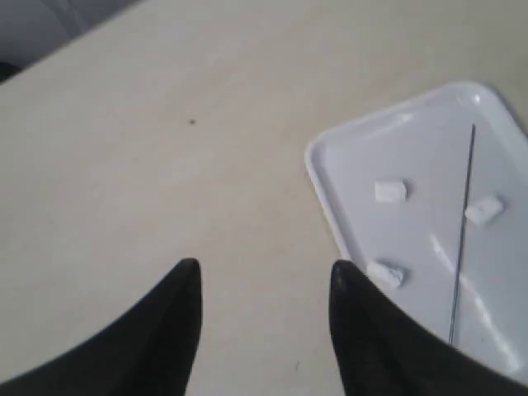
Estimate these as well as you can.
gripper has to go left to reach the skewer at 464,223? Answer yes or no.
No
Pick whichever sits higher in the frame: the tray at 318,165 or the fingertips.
The tray at 318,165
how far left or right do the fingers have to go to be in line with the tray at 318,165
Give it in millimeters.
55 to the right
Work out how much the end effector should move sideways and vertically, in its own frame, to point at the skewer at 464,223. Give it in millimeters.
178 to the right and 93 down
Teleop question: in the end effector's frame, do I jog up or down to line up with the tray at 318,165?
down
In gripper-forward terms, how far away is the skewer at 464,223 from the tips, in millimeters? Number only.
229
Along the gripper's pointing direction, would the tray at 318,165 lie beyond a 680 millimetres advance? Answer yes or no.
No
